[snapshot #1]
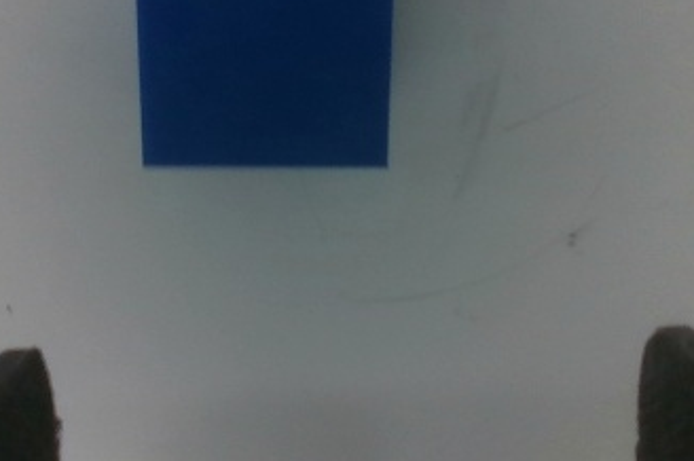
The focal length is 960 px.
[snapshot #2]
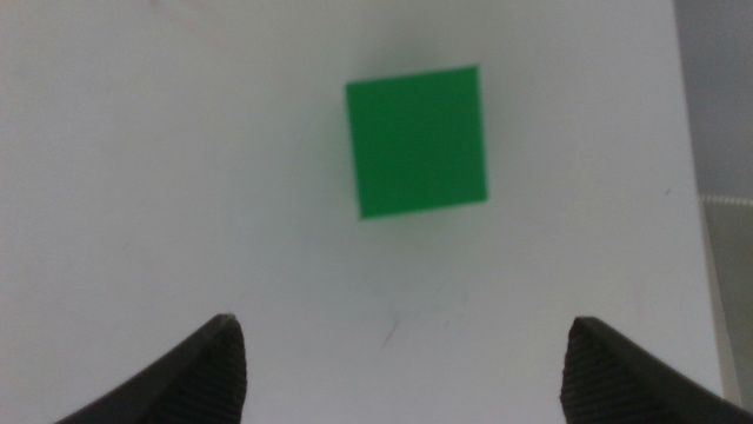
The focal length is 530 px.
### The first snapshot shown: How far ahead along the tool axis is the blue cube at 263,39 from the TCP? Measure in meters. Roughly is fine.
around 0.09 m

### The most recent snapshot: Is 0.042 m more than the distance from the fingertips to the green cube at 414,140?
no

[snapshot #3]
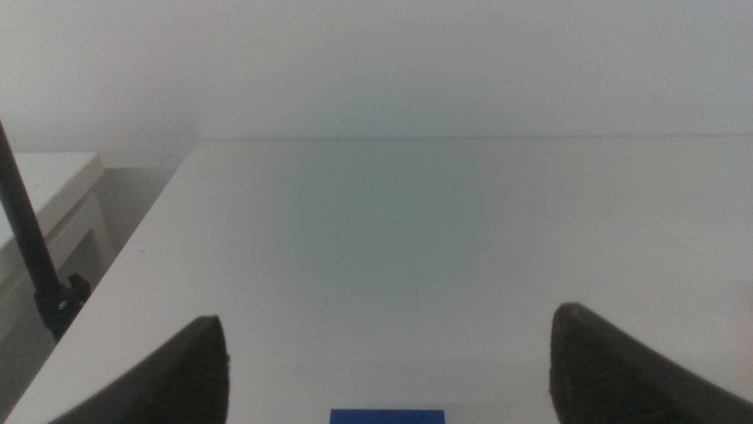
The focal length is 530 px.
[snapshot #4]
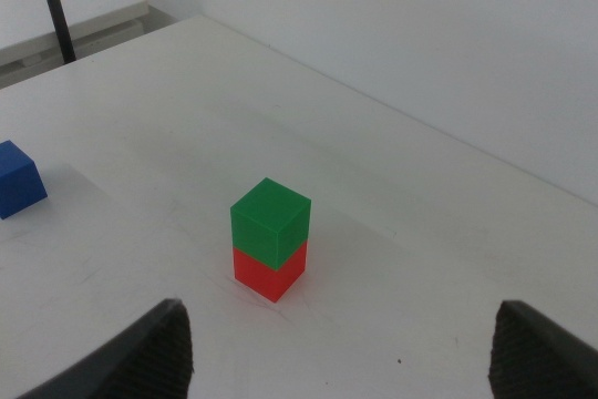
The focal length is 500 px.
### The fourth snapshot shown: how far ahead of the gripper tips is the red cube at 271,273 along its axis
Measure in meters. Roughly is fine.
around 0.30 m

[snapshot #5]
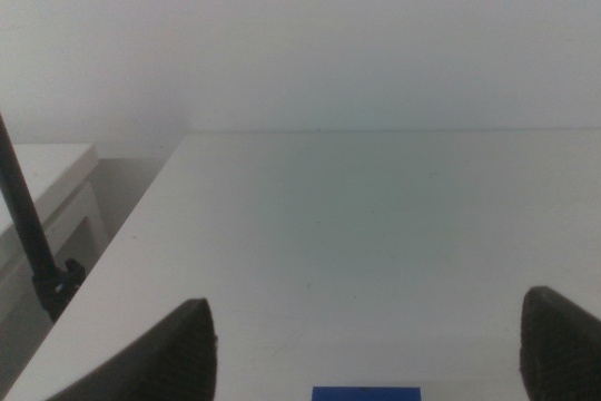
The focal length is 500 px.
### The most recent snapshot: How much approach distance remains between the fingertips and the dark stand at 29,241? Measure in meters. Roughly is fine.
around 0.31 m

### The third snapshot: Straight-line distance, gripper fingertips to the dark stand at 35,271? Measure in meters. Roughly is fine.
around 0.45 m

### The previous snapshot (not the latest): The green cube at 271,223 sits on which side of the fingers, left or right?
left

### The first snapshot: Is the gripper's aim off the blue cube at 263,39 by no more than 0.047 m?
yes

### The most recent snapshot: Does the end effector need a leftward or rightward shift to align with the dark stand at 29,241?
left

